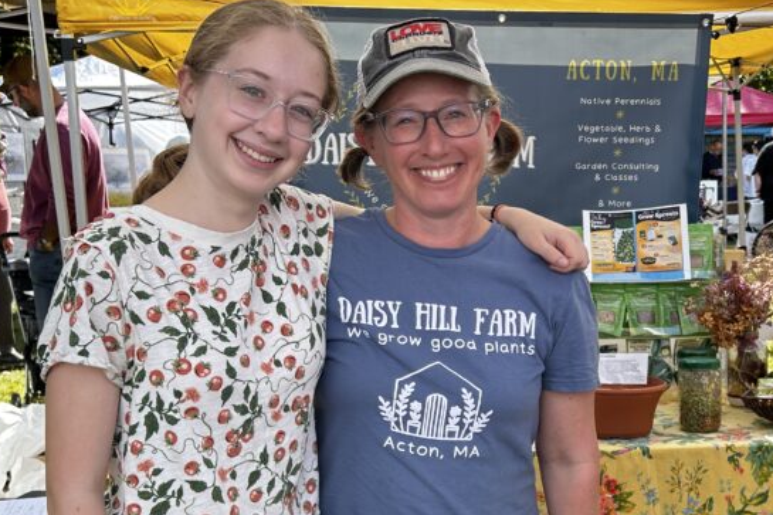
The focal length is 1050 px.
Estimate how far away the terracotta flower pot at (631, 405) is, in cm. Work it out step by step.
Edge pixels: (596, 392), (664, 391)
True size: about 17.5 cm
Apparent size = sqrt((664 - 596)^2 + (392 - 391)^2) = 68 px
Distance from the camera = focal length * true size / apparent size = 1050 * 17.5 / 68 = 270.2 cm
